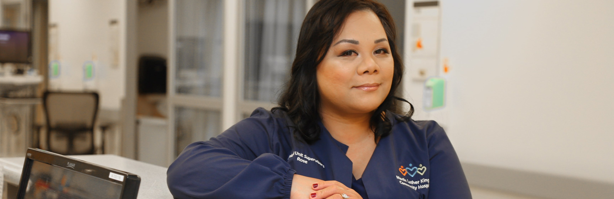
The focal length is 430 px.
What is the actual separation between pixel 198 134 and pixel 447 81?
266 centimetres

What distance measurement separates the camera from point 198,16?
4230mm

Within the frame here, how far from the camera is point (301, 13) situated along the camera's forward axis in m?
3.56

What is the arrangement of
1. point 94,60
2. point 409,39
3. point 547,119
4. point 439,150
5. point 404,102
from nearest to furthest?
point 439,150 → point 404,102 → point 547,119 → point 409,39 → point 94,60

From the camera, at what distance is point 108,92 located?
4.98 meters

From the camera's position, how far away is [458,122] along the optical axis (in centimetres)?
260

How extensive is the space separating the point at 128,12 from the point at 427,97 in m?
3.47

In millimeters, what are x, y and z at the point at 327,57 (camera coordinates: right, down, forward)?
(55, -112, 1153)

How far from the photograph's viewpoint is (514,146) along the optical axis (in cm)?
241

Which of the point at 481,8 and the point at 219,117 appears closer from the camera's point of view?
the point at 481,8

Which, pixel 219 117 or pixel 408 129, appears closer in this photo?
pixel 408 129

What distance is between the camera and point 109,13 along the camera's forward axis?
4824mm

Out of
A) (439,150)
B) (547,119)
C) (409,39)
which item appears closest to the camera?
(439,150)

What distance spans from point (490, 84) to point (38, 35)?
5301 mm

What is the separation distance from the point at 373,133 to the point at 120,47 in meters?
4.18

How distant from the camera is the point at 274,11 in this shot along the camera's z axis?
374cm

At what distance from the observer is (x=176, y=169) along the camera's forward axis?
1.07 metres

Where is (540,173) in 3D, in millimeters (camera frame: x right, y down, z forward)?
(1255, 397, 2332)

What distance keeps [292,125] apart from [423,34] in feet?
5.67

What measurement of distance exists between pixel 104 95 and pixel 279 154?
14.8 ft

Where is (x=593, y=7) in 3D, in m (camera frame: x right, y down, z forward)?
(1.42, -0.46, 2.15)

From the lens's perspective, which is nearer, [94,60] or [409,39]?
[409,39]

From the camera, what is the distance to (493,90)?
8.07ft
